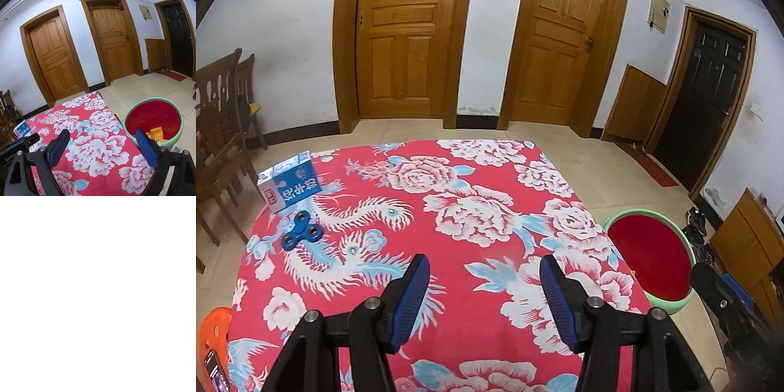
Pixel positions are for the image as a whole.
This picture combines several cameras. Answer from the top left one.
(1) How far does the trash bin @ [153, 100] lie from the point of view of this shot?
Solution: 0.37 meters.
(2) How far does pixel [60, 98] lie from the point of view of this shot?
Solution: 2.13 meters.
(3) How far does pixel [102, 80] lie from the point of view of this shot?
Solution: 1.90 meters.
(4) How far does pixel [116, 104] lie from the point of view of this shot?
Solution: 1.34 meters.
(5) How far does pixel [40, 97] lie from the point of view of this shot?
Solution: 1.75 meters.
